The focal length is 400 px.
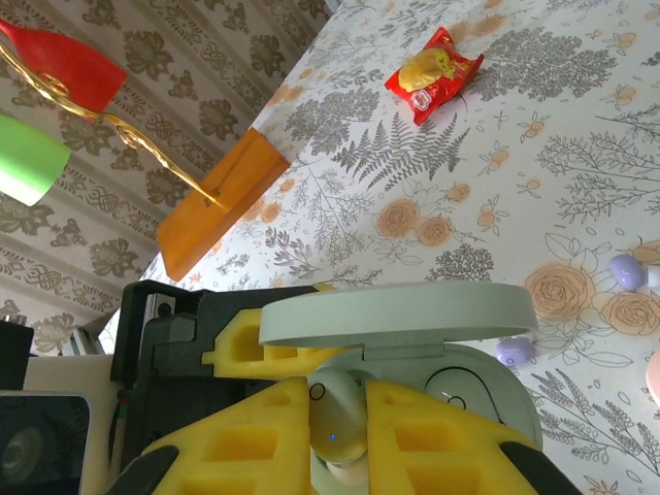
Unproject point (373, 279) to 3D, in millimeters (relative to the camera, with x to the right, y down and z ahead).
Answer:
(35, 28, 346)

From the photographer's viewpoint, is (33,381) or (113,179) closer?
(33,381)

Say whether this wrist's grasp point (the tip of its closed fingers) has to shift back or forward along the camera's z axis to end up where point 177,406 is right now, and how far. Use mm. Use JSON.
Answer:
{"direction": "forward", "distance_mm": 35}

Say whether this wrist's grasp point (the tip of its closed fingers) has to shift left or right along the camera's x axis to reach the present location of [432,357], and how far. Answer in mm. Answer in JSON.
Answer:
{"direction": "right", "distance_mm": 22}

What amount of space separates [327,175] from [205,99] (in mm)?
327

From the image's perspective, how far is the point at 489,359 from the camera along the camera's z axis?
9.4cm

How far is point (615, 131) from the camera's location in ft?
0.940

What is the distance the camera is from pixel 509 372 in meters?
0.094

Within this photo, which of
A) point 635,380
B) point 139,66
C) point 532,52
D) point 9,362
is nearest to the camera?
point 9,362

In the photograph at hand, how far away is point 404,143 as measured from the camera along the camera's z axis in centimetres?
40.7

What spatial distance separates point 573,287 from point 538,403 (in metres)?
0.076

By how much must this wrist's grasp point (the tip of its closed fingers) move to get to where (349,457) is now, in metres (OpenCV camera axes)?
(0.002, 0.008, -0.010)

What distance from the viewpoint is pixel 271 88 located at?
72.0 cm

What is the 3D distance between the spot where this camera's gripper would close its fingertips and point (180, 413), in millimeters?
64

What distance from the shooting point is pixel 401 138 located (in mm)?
413

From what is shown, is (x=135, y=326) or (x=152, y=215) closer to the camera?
(x=135, y=326)

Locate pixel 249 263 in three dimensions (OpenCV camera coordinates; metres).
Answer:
(-0.095, 0.018, 0.458)

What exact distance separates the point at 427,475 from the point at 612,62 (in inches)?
14.83

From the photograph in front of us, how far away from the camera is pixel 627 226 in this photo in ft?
0.827

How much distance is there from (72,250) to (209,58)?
1.196ft

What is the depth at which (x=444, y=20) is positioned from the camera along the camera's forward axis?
1.549 ft

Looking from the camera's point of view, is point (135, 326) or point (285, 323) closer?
point (285, 323)

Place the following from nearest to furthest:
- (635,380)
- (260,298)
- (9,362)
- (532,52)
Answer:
(9,362)
(260,298)
(635,380)
(532,52)

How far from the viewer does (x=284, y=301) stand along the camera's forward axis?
0.282 feet

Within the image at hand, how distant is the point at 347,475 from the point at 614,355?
205mm

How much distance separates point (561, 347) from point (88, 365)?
0.804 ft

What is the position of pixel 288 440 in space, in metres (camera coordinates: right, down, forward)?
(-0.007, 0.032, 0.065)
